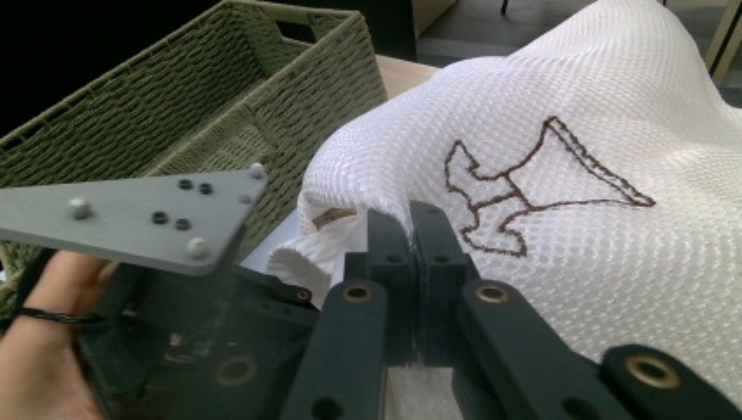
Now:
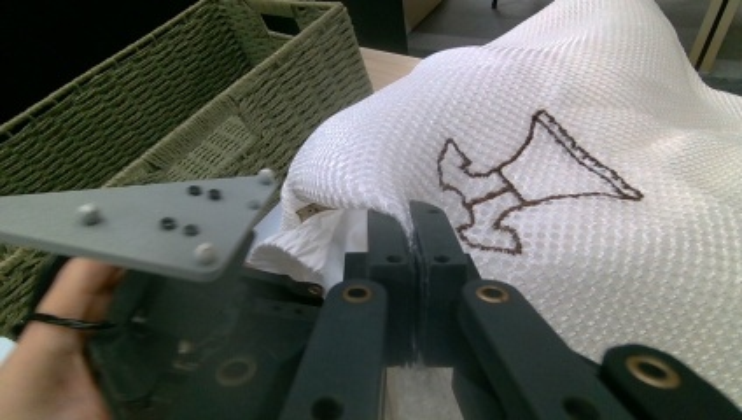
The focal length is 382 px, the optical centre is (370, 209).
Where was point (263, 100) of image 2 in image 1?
[279, 109]
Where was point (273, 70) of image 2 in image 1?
[291, 79]
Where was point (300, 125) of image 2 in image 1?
[315, 134]
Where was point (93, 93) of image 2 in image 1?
[106, 98]
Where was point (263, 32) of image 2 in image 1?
[277, 38]
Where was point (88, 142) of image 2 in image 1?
[100, 147]
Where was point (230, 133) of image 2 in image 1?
[245, 142]
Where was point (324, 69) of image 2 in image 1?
[341, 78]
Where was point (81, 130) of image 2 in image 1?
[93, 134]
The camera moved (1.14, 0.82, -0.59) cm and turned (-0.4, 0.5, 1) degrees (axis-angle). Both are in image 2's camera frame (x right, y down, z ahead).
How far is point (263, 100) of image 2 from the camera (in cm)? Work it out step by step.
In image 1: (279, 109)
Lens distortion: small
Corrected for the turn = (279, 109) rotated by (0.4, -0.5, -1) degrees = (274, 108)
Shift in x = 274 − 263 = 11 px
Pixels from centre = 274 − 370 = -96 px
Depth = (focal length × move right − pixels from centre × move ahead) / shift = (382 × 1.14 − (-96) × (-0.59)) / 11 = (435.48 − 56.64) / 11 = 378.84 / 11 = 34.4 cm
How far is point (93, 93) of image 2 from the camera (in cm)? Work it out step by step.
In image 1: (106, 98)
Lens distortion: small
Corrected for the turn = (106, 98) rotated by (0.4, -0.5, -1) degrees = (99, 99)
Shift in x = 99 − 93 = 6 px, too small to triangulate
Estimated depth ≈ 44.5 cm
